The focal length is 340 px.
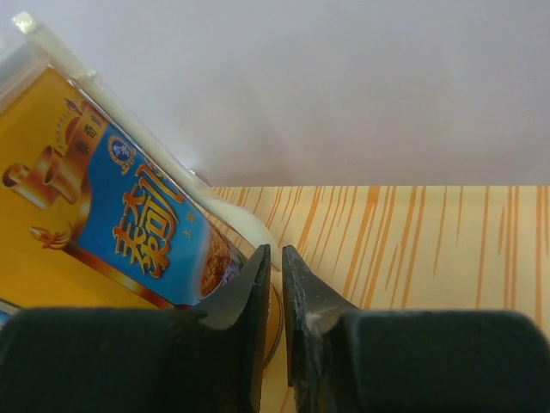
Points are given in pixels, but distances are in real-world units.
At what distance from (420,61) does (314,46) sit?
63mm

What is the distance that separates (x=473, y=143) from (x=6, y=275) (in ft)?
0.847

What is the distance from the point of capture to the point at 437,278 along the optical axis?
0.454ft

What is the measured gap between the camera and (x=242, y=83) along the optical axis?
0.218 metres

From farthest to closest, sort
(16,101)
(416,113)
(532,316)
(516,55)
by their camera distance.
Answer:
(416,113) → (516,55) → (532,316) → (16,101)

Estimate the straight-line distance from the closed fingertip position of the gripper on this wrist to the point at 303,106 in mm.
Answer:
118

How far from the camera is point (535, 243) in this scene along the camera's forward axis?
12.9cm

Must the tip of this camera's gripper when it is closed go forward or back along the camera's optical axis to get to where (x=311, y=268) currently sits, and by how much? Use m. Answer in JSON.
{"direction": "forward", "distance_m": 0.023}

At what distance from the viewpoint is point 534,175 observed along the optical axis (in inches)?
9.48

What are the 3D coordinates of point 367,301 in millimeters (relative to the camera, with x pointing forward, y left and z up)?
(146, -39, -40)

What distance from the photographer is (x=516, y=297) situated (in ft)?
0.395

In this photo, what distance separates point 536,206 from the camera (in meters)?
0.137

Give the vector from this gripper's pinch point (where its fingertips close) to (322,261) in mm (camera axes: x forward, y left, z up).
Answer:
(22, -23, -8)

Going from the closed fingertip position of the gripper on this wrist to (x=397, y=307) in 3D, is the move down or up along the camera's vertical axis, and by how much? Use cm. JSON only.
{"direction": "down", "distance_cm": 2.2}

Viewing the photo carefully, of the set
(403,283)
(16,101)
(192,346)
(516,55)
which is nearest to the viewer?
(192,346)

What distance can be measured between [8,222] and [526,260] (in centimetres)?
17.3

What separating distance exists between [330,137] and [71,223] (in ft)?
0.590

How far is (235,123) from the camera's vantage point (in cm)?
24.2

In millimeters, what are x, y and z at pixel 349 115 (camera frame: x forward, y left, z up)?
(226, -48, 64)

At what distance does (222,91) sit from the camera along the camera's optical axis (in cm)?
22.4

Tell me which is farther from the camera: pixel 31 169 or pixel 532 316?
pixel 532 316

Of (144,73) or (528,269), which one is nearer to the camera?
(528,269)

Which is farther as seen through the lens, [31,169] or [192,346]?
[31,169]

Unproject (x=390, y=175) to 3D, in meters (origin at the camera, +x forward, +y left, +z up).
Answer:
(0.258, -0.086, 0.027)

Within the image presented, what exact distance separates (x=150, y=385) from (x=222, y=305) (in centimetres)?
5.3

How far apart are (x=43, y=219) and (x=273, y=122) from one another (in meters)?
0.168

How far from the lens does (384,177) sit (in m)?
0.260
